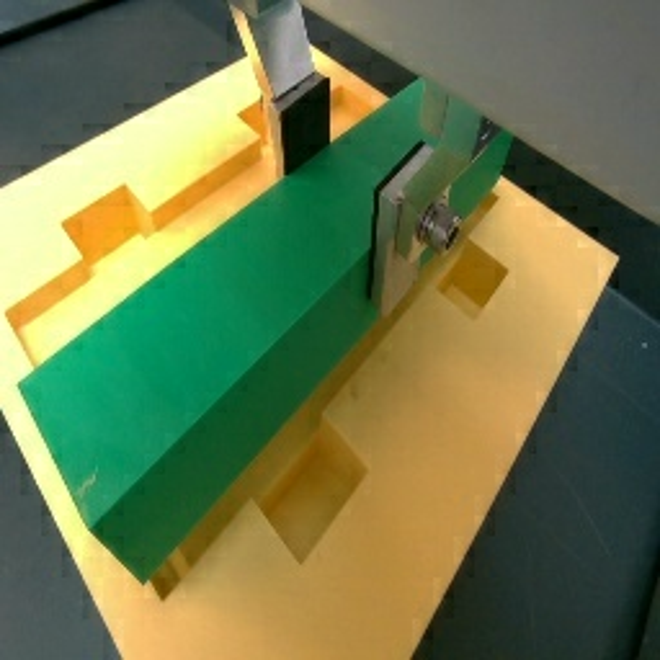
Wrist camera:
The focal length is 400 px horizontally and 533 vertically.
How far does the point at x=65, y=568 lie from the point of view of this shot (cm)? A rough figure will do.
Roughly 17 centimetres
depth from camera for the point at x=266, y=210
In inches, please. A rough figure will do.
Roughly 5 inches
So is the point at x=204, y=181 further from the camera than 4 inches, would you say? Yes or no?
Yes
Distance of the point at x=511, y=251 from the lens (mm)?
Roughly 192 millimetres
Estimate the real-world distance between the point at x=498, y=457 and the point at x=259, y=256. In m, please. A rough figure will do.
Roughly 0.10 metres
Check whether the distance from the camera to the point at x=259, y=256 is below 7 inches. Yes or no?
Yes
